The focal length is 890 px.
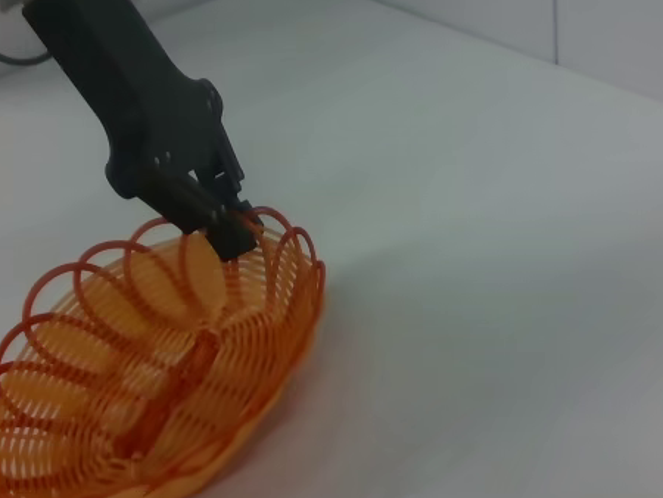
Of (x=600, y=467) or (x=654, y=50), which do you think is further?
(x=654, y=50)

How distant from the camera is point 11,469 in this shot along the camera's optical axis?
13.91 inches

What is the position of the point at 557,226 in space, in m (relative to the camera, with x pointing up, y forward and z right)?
(0.012, 0.466, 0.116)

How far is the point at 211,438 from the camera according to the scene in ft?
1.176

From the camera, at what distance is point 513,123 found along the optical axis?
568mm

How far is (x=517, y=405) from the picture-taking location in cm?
36.6

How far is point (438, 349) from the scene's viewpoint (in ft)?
1.317

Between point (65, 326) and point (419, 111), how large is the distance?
301 millimetres

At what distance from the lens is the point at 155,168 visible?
1.243 ft

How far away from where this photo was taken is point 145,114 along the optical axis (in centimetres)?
37.7

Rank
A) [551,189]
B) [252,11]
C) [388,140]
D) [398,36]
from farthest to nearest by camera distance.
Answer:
[252,11] → [398,36] → [388,140] → [551,189]

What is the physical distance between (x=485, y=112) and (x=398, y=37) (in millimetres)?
163

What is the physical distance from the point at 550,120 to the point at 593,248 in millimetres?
140

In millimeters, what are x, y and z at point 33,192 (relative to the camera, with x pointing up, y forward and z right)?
(39, 609, -204)

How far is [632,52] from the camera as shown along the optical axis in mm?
556

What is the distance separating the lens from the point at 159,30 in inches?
33.28

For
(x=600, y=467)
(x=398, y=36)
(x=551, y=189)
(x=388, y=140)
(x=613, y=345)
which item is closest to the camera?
(x=600, y=467)

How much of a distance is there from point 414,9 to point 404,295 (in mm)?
377

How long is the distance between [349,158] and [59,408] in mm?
260

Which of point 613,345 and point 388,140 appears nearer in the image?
point 613,345

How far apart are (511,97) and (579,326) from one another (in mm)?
237

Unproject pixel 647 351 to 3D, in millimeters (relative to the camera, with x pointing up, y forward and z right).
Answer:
(-43, 379, 132)

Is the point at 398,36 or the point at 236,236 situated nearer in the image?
the point at 236,236
